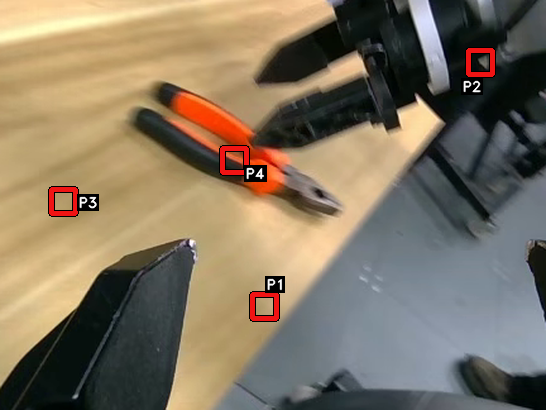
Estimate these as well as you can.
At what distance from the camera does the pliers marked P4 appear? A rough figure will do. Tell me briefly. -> 13 inches or so.
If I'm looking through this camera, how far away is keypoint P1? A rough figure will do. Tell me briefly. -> Depth: 11 inches.
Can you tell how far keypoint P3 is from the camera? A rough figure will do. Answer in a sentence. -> I'd say 10 inches.
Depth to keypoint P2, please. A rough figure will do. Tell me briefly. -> Looks like 11 inches.
